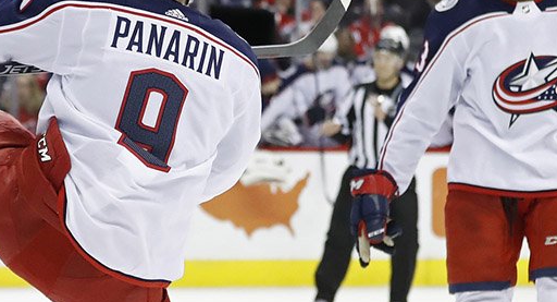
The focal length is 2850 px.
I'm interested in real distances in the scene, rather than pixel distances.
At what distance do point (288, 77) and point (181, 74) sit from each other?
12.0 m

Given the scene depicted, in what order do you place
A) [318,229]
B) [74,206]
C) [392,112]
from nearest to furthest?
[74,206] → [392,112] → [318,229]

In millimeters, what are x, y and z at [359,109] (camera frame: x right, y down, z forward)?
(411, -210, 14476)

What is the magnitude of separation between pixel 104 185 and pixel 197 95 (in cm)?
27

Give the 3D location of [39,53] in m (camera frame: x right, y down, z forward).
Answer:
(-0.48, -0.19, 5.71)

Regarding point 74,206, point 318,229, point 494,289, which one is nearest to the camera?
point 74,206

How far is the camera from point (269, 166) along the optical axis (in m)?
17.0

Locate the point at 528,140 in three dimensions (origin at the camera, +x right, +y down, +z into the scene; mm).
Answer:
(641, -28, 7335)

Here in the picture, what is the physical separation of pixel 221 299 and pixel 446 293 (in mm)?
1385

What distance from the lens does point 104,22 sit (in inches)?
222

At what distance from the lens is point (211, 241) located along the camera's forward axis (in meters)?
16.8

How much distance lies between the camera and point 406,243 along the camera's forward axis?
47.0 feet

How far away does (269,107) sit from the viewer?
58.4ft

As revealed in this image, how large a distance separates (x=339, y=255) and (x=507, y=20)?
23.6 ft

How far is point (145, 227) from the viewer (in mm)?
5822

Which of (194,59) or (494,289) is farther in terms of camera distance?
(494,289)

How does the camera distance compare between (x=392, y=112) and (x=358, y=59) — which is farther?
(x=358, y=59)

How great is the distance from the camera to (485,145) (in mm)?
7447

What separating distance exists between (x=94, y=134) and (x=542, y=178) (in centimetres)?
193

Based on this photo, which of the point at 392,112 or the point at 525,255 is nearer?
the point at 392,112

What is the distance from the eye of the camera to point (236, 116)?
617cm

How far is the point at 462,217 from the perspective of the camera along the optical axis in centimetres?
745

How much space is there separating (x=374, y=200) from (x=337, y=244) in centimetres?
684
